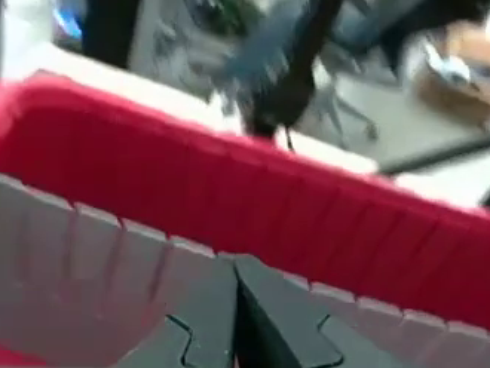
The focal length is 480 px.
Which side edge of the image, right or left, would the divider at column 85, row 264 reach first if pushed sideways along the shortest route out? Left
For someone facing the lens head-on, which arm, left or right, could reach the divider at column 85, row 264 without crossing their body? Right
